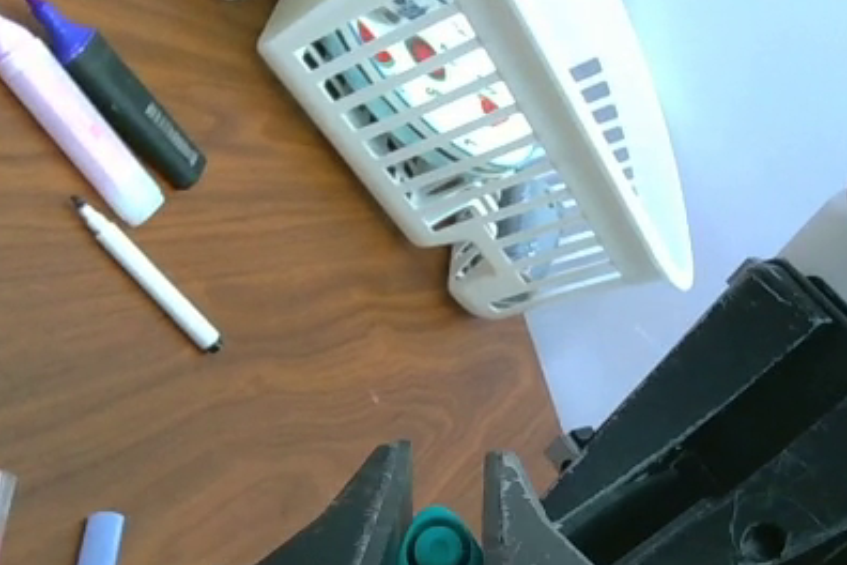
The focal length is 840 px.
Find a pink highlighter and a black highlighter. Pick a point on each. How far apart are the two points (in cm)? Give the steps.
Pink highlighter: at (65, 114), depth ≈ 32.6 cm
Black highlighter: at (129, 88), depth ≈ 35.9 cm
Offset across the image ≈ 2.3 cm
Depth offset = 35.9 - 32.6 = 3.3 cm
Total distance = sqrt(offset across the image^2 + depth offset^2) = sqrt(2.3^2 + 3.3^2) = 4.0 cm
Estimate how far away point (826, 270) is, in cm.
20.5
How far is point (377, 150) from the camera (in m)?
0.52
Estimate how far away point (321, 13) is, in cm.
44.5
